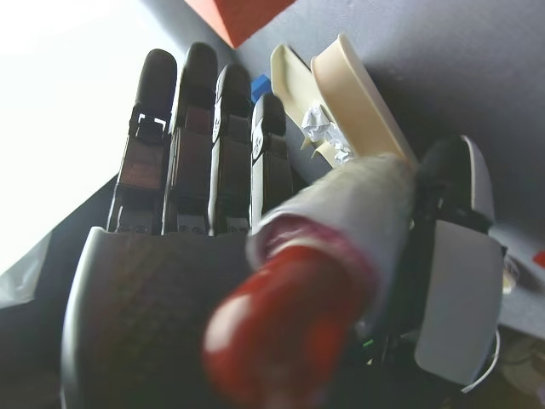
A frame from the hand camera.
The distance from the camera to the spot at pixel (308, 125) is 31.9cm.
